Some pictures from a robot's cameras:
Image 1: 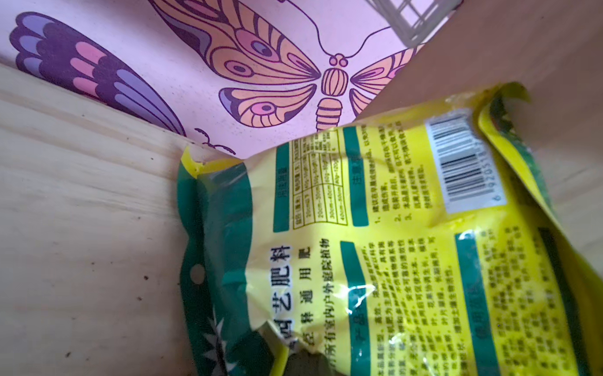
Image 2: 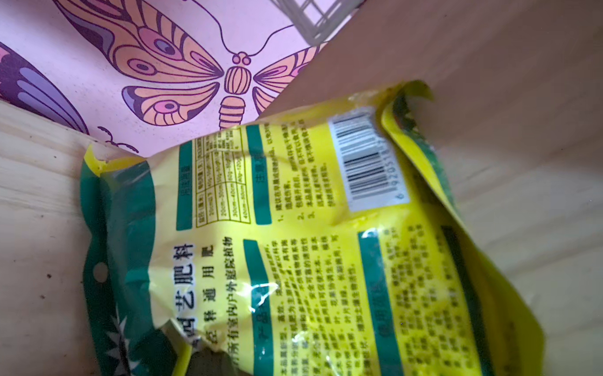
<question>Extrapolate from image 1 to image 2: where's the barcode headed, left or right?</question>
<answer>Left.</answer>
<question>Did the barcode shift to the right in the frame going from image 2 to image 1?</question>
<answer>Yes.</answer>
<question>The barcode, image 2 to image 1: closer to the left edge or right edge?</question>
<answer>Right edge.</answer>
